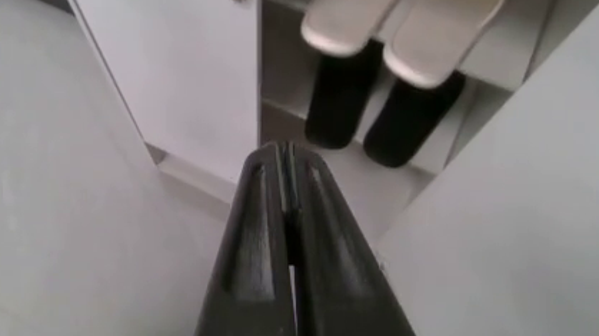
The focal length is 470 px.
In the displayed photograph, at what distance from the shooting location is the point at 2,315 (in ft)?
3.167

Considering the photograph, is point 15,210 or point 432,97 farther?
point 15,210

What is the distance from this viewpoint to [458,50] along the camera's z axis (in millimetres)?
508

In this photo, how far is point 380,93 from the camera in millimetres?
769

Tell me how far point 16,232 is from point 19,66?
459 millimetres

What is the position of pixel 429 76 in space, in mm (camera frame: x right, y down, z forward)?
(135, -97, 514)

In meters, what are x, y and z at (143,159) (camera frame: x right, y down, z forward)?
(-0.378, -0.022, 1.093)

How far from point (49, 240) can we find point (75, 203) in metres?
0.102

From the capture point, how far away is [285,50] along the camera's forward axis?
77.6 centimetres

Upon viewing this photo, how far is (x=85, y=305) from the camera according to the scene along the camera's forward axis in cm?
98.0

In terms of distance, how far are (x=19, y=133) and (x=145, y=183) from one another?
1.200ft

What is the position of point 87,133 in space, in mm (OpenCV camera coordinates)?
(-528, -87, 1114)

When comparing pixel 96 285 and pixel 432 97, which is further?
pixel 96 285

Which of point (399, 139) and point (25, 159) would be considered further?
point (25, 159)

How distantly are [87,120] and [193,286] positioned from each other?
1.646 ft

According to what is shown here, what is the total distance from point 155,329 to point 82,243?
0.851 feet

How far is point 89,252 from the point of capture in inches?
39.76

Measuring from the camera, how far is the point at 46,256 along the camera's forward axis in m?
1.005

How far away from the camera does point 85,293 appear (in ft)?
3.248

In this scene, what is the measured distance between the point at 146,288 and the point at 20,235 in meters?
0.331

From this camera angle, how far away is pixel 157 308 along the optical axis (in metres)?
0.984
